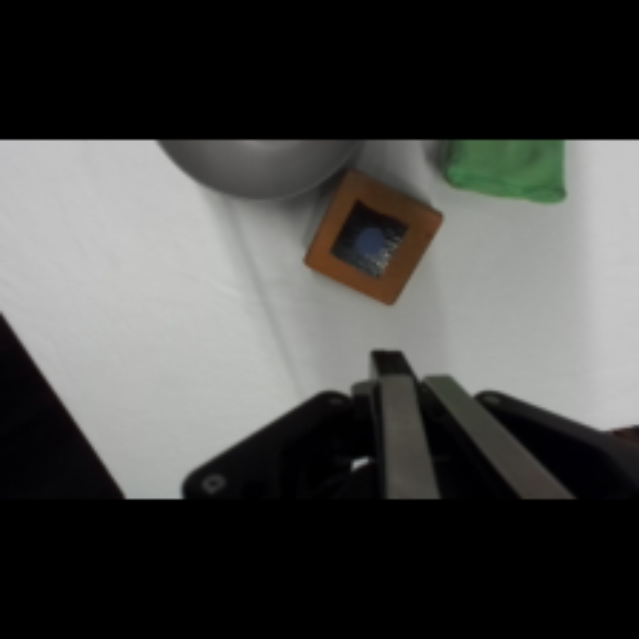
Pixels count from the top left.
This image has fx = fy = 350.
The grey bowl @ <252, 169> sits 30 centimeters from the camera.
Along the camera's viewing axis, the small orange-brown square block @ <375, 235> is 29 centimeters out.
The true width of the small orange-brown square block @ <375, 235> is 9 centimeters.
